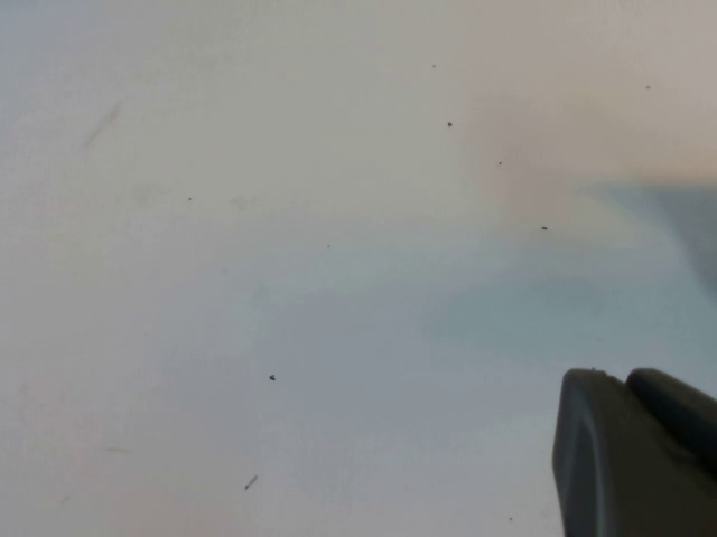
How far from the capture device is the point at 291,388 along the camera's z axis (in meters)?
0.280

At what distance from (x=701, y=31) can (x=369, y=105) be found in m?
0.218

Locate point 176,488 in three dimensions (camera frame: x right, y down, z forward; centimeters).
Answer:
(-6.6, 7.9, 25.4)

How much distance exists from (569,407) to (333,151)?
29.0 centimetres

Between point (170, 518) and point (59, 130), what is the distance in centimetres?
26.9

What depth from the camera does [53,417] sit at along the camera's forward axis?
11.15 inches

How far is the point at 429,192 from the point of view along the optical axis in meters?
0.353

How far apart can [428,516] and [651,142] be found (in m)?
0.237

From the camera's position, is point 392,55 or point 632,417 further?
point 392,55

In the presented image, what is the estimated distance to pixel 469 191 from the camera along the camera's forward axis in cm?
35.1

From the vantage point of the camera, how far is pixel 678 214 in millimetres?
324

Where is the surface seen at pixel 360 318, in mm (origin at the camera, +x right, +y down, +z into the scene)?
(3, 18, 302)

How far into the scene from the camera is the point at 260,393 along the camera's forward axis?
28.0 centimetres

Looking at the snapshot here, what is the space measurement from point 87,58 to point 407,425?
357 millimetres

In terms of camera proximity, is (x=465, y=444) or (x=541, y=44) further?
(x=541, y=44)

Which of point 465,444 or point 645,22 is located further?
point 645,22

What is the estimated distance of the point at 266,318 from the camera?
0.307 meters

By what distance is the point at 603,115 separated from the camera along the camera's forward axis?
0.380 m

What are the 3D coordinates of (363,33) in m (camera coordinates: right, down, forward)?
(0.006, -0.167, 0.463)

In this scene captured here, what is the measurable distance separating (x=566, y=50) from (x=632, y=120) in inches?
3.11

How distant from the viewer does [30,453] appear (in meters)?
0.272

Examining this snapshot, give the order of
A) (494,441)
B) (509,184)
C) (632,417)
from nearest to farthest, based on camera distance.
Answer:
(632,417) → (494,441) → (509,184)

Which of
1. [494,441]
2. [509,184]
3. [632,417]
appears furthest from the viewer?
[509,184]
